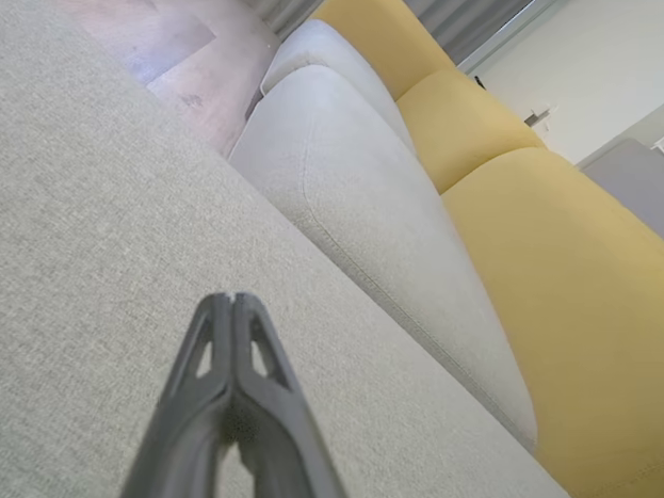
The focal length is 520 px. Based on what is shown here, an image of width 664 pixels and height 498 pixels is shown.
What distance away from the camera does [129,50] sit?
1376 mm

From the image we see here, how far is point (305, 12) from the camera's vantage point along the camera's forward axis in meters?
3.43

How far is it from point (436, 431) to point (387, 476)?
98 mm

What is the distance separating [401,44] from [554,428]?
2249mm

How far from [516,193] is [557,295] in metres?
0.46

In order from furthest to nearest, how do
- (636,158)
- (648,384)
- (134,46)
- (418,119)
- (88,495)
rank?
1. (418,119)
2. (636,158)
3. (134,46)
4. (648,384)
5. (88,495)

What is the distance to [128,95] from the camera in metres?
0.34

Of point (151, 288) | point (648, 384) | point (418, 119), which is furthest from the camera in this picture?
point (418, 119)

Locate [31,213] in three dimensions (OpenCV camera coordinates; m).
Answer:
(-0.117, -0.014, 0.187)

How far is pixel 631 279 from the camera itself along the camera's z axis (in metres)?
1.04

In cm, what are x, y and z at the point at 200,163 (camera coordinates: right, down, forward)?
(-9.1, -6.0, 35.7)

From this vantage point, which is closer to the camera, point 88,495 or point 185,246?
point 88,495

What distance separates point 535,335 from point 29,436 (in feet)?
3.41

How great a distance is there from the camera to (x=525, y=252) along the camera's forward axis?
1279 mm

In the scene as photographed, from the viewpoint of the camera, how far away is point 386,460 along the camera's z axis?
0.951ft

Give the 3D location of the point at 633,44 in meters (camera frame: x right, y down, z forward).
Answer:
(1.156, -0.796, 2.281)

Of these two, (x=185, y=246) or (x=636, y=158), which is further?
(x=636, y=158)

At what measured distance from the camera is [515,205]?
1462mm

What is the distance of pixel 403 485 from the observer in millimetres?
286

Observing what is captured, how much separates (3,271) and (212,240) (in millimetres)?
136

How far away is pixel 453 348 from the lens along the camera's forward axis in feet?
2.42

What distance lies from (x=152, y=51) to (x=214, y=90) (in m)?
0.27

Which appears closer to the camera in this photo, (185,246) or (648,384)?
(185,246)
